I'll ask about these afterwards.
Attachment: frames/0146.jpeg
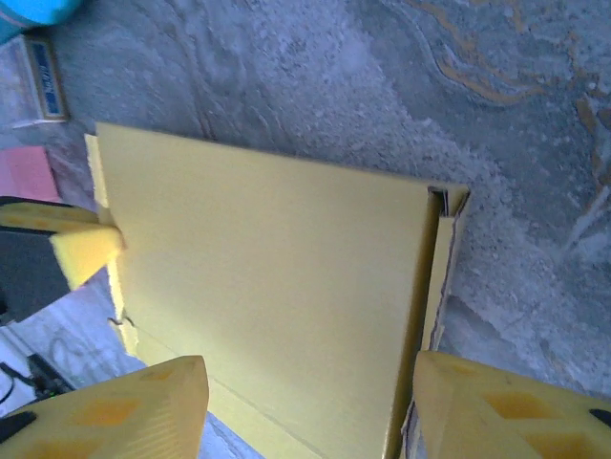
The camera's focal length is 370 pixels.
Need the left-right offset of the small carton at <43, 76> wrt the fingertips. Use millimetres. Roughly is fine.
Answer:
195 mm left
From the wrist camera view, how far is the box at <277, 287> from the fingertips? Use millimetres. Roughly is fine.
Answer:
71 mm
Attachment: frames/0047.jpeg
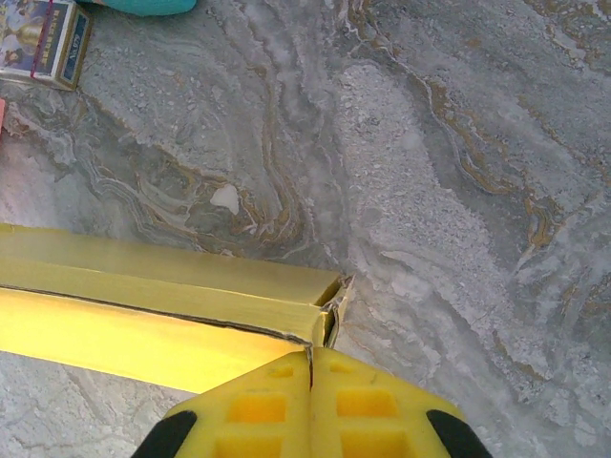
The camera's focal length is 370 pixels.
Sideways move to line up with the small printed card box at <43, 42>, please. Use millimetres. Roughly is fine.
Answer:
189 mm left
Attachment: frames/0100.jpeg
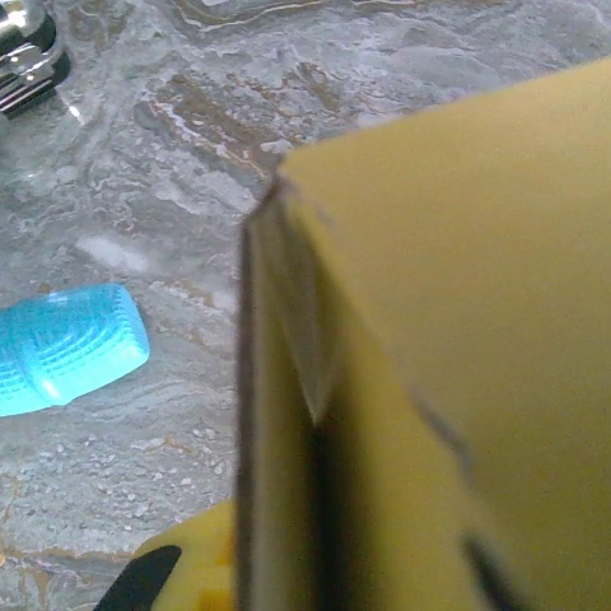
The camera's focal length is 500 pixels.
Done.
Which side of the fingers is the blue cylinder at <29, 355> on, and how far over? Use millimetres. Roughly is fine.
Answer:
115 mm left
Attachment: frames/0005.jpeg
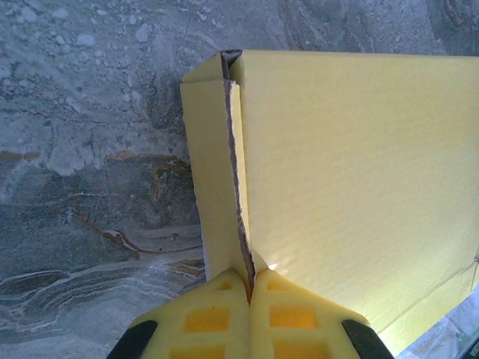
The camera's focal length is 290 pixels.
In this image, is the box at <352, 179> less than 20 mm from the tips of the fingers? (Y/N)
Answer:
N
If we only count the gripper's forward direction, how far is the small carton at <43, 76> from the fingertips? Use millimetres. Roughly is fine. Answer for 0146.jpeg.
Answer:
226 mm
